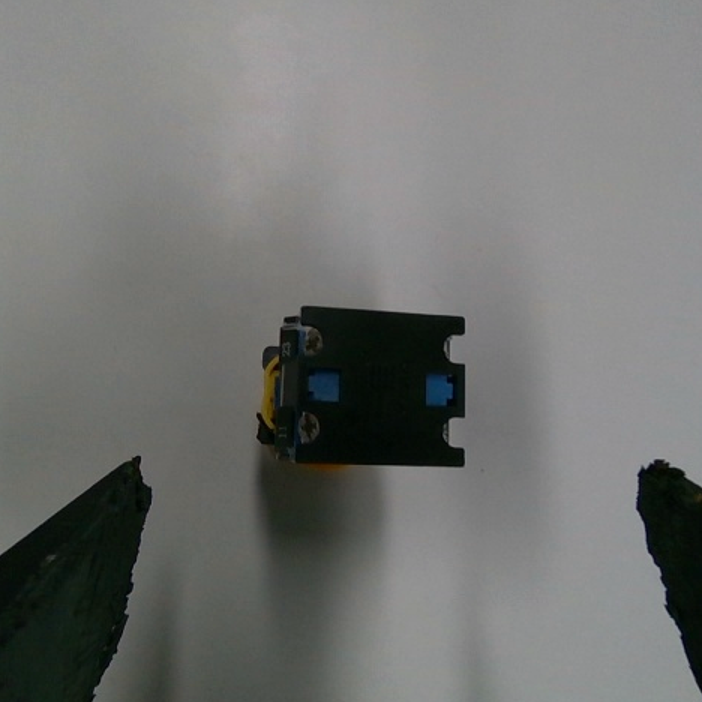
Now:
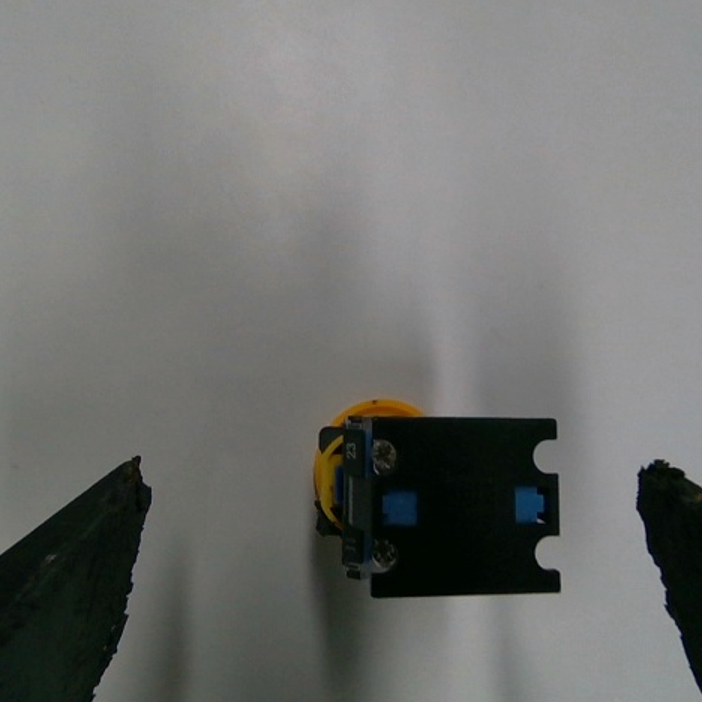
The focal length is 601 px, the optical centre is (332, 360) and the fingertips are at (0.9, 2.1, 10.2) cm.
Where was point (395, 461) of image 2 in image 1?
[321, 347]
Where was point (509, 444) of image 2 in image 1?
[422, 336]
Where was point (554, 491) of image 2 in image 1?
[461, 380]
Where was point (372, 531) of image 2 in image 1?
[298, 406]
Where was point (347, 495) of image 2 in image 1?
[281, 388]
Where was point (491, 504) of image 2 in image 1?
[405, 387]
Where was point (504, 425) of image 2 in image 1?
[419, 320]
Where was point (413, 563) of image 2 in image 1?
[333, 435]
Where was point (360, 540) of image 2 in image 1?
[291, 425]
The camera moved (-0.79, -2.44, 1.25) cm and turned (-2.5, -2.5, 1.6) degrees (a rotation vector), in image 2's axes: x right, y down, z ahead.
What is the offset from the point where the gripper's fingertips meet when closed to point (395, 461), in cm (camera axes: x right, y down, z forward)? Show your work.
Match in image 1: (321, 347)
Lens distortion: small
With the camera's turn undone = (321, 347) rotated by (2.5, 2.5, -1.6) degrees = (347, 321)
Disparity in y = 321 - 461 = -140 px
Pixels from centre = 321 - 360 = -39 px
Depth = (focal length * move down - pixels from centre * move ahead) / disparity = (601 * (-2.44) - (-39) * 1.25) / (-140) = (-1466.44 - (-48.75)) / (-140) = -1417.69 / (-140) = 10.1 cm
Right of the camera = (x - centre x) * depth / focal length = (395 - 332) * 10.1 / 601 = 1.1 cm
Down from the camera = (y - centre y) * depth / focal length = (461 - 360) * 10.1 / 601 = 1.7 cm
From the fingertips = (right, down, depth) - fingertips = (1.1, 1.7, 10.1) - (0.9, 2.1, 10.2) = (0.2, -0.4, -0.1) cm
Between the fingers? yes
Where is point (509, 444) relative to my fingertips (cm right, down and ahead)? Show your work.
Match in image 1: (422, 336)
Lens distortion: small
With the camera's turn undone = (422, 336) rotated by (2.5, 2.5, -1.6) degrees = (448, 306)
Disparity in y = 306 - 444 = -138 px
Pixels from centre = 306 - 360 = -54 px
Depth = (focal length * move down - pixels from centre * move ahead) / disparity = (601 * (-2.44) - (-54) * 1.25) / (-138) = (-1466.44 - (-67.5)) / (-138) = -1398.94 / (-138) = 10.1 cm
Right of the camera = (x - centre x) * depth / focal length = (509 - 332) * 10.1 / 601 = 3.0 cm
Down from the camera = (y - centre y) * depth / focal length = (444 - 360) * 10.1 / 601 = 1.4 cm
From the fingertips = (right, down, depth) - fingertips = (3.0, 1.4, 10.1) - (0.9, 2.1, 10.2) = (2.1, -0.7, -0.1) cm
Between the fingers? maybe
